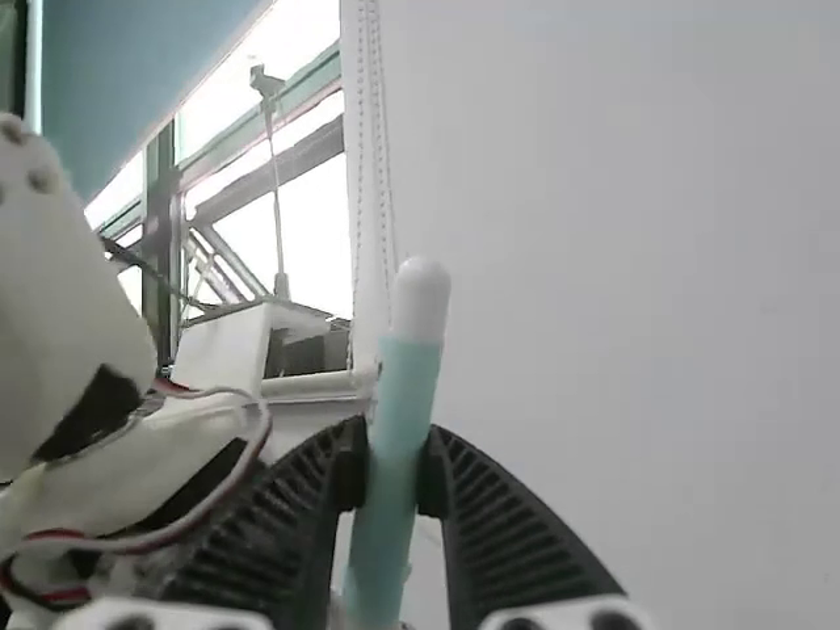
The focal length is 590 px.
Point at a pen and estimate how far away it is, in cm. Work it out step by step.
Pixel: (397, 394)
Endpoints: (367, 440), (421, 449)
Size in the image = sqrt((421 - 367)**2 + (449 - 440)**2) = 55 px
Real size ~ 1.1 cm
Depth = focal length * real size / size in the image = 590 * 1.1 / 55 = 11.8 cm
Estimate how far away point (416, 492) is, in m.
0.126
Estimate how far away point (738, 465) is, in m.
0.385
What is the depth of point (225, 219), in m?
1.637
